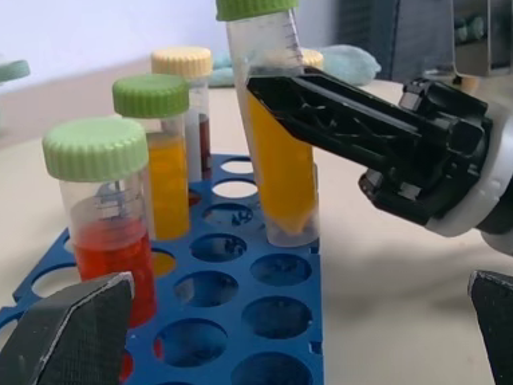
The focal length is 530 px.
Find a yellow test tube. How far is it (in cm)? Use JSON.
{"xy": [153, 98], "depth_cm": 22.6}
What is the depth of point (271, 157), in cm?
23.7
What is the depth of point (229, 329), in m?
0.203
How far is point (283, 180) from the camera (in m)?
0.242
